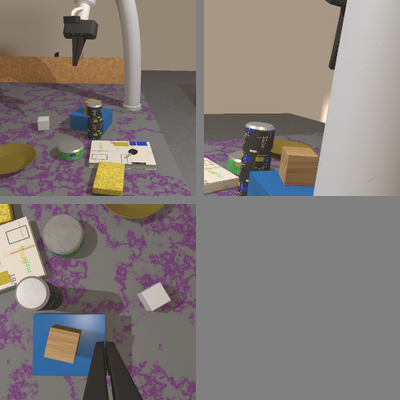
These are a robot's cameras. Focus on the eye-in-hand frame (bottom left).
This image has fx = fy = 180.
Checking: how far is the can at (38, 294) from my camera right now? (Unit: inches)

About 10.2 inches.

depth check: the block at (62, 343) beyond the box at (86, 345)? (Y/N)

N.

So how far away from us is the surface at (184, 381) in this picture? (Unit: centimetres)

About 39.7 centimetres.

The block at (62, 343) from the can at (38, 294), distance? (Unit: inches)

About 3.4 inches.

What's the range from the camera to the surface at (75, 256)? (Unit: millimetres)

About 397 millimetres.

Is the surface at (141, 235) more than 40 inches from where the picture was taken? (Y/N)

N.

